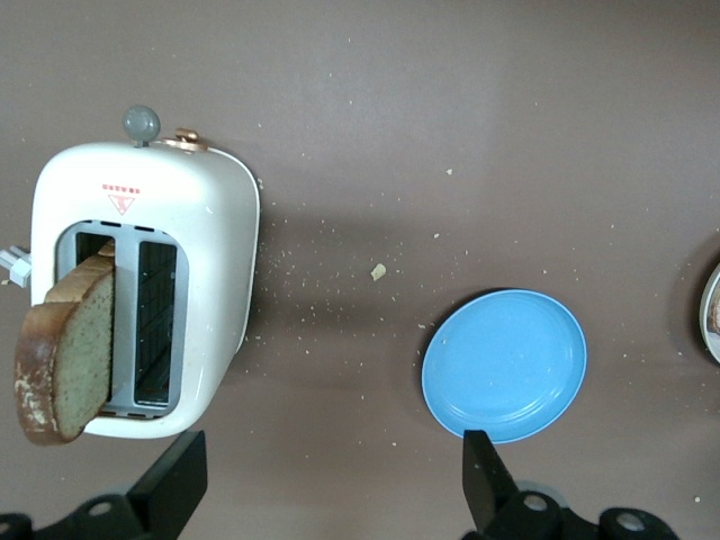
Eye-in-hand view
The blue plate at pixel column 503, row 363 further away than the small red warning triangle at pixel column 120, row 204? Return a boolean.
True
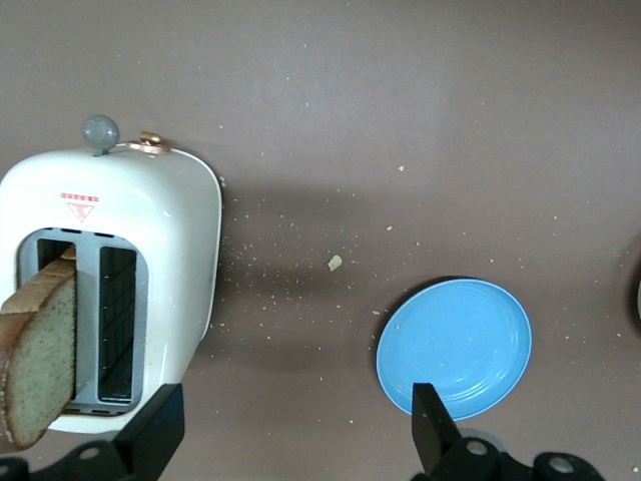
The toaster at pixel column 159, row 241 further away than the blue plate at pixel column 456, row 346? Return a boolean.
False
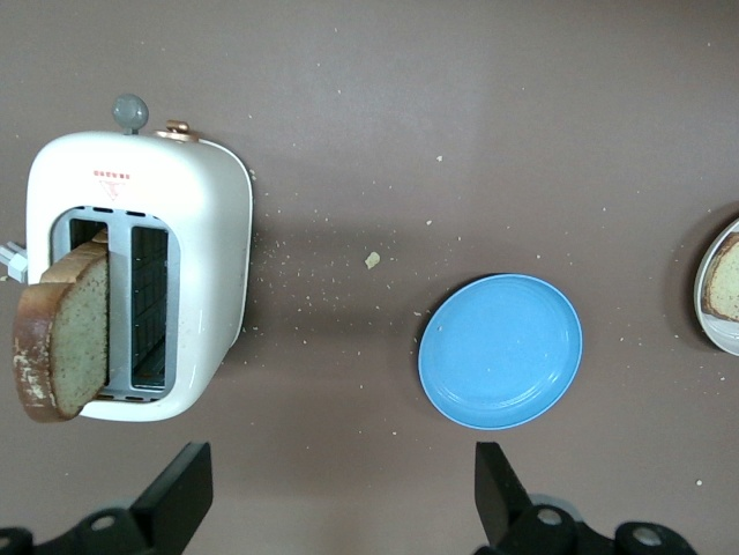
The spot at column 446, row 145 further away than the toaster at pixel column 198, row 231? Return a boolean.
True
